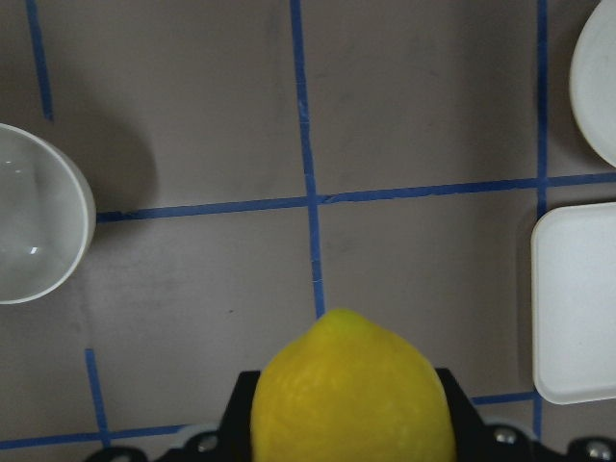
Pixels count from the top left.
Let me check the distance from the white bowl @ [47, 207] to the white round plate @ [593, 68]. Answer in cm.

About 54.9 centimetres.

